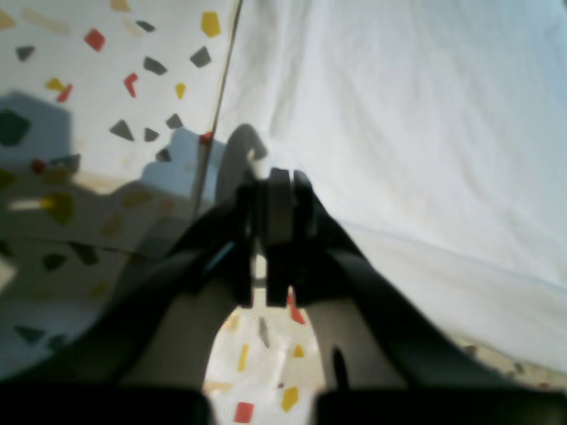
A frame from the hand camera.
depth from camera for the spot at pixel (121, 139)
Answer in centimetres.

About 14.5 cm

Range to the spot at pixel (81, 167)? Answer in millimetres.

About 137 mm

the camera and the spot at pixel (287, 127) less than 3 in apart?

No

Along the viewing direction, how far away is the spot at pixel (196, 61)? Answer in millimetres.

About 166 mm

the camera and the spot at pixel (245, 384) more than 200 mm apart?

No

